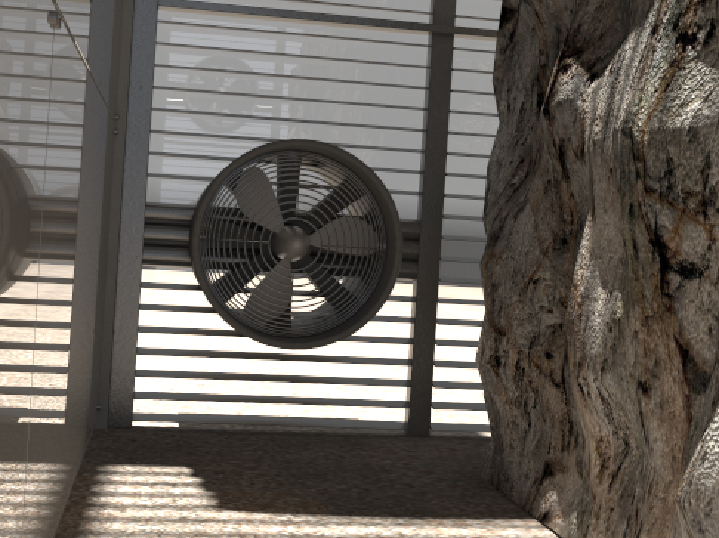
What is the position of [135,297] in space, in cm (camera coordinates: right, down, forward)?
(-188, 24, 1118)

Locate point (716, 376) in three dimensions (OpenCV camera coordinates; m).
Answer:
(1.58, 0.47, 5.72)

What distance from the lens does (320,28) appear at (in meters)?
11.5

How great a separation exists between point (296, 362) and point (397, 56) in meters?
2.84

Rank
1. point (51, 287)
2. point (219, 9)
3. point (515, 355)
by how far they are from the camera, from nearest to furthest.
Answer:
point (51, 287) → point (515, 355) → point (219, 9)

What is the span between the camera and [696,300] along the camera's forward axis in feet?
19.5

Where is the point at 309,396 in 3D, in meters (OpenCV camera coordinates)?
(-0.43, 1.12, 11.56)

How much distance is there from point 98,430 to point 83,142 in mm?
4408

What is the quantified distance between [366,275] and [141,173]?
208cm

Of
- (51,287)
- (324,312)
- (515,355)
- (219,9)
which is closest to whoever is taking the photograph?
(51,287)

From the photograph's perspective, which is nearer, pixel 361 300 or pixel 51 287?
pixel 51 287

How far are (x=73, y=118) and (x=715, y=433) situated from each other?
3264 millimetres

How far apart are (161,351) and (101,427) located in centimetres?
80

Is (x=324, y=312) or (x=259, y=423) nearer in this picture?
(x=324, y=312)

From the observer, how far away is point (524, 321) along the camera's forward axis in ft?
27.9

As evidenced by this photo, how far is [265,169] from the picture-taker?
10.3 metres

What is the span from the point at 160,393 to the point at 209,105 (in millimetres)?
2497

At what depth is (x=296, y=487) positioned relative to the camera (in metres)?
8.99

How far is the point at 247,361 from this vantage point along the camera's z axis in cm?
1147

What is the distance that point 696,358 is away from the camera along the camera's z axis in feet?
19.6

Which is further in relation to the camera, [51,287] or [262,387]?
[262,387]

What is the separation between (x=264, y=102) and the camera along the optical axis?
1142 cm

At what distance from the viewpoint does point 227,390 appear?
11.5 meters
